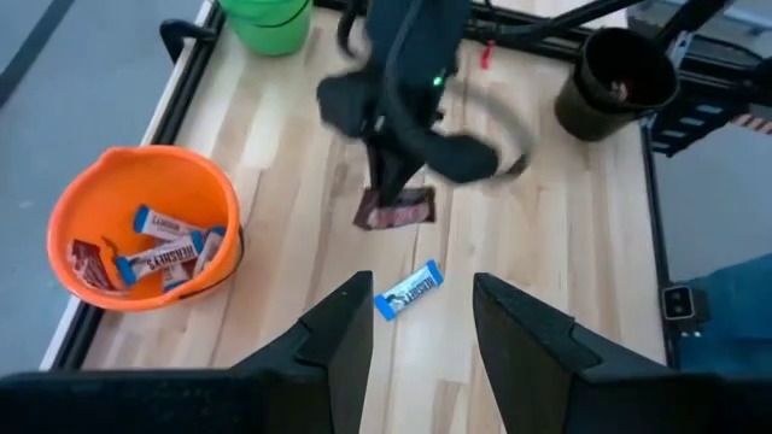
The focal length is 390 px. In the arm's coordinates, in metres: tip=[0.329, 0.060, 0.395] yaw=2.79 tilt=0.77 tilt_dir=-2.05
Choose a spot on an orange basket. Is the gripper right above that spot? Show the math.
Orange basket: pixel (123, 193)
Where the gripper would land: (360, 367)
Gap right in the image ≈ -0.266 m
Gap up in the image ≈ 0.169 m
Image right, in the arm's axes = (cos(yaw), sin(yaw)) = (cos(2.79), sin(2.79)) = (-0.939, 0.344)
Image up, in the arm's axes = (-sin(yaw), cos(yaw)) = (-0.344, -0.939)
Move = gap right × image right + gap up × image up = -0.266 × (-0.939, 0.344) + 0.169 × (-0.344, -0.939) = (0.192, -0.250) m
Goal = tip + move = (0.329, 0.060) + (0.192, -0.250) = (0.521, -0.190) m
Distance to move = √(0.192² + (-0.250)²) = 0.315 m
Lined up (within 0.02 m)? 0.315 ≥ 0.02, so no
